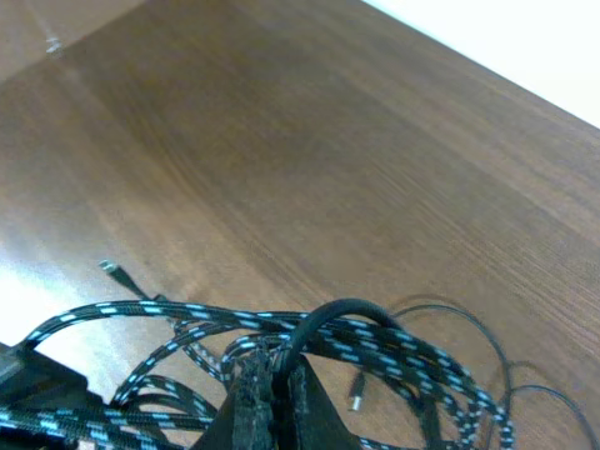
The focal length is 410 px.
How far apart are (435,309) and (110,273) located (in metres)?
0.354

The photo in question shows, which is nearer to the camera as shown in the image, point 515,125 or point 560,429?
point 560,429

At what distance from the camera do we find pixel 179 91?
586 mm

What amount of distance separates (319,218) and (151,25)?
18.41 inches

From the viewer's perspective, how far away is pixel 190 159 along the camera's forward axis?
1.716ft

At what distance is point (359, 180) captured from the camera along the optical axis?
49.3 cm

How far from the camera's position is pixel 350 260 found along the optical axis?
1.454ft

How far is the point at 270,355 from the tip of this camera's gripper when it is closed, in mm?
8

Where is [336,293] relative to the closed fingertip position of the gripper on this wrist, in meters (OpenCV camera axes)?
(0.042, 0.036, 0.331)

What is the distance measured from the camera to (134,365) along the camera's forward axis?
400mm

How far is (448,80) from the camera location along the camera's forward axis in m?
0.565

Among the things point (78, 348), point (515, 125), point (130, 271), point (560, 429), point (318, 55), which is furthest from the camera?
point (318, 55)

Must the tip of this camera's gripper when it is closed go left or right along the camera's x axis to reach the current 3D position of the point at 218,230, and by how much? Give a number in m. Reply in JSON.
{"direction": "left", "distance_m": 0.091}

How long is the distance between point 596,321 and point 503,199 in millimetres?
151

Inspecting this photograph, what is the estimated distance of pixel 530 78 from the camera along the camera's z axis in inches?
21.20

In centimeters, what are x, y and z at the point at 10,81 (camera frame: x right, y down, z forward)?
(-46.1, -22.8, 62.1)

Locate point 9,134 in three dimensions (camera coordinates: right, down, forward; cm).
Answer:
(-42.1, -13.1, 56.5)

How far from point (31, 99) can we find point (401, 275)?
0.595 metres

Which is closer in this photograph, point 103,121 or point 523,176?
point 523,176

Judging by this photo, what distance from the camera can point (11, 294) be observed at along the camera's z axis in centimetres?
44.4

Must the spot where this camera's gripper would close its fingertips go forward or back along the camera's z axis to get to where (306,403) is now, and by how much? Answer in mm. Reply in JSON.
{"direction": "back", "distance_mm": 27}

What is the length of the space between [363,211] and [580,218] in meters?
0.235

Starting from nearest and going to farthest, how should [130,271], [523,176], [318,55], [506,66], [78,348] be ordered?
[78,348] → [130,271] → [523,176] → [506,66] → [318,55]

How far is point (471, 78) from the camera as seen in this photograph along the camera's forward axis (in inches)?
22.24

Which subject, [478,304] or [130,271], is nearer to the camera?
[478,304]

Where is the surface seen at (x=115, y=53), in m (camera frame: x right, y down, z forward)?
(-0.297, -0.277, 0.638)

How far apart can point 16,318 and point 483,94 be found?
0.632 m
